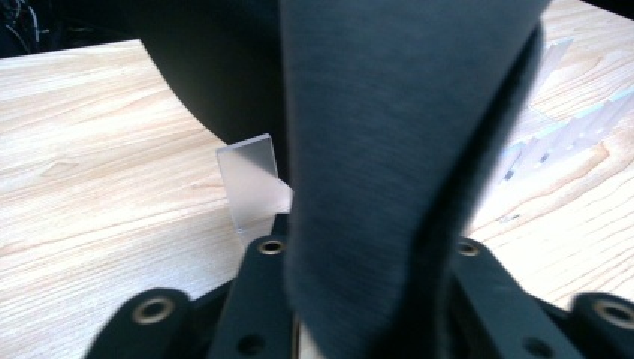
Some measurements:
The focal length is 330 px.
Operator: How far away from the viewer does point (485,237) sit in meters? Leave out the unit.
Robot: 0.247
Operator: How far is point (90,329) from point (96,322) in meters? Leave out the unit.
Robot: 0.004
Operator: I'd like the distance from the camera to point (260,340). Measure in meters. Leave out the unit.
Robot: 0.054
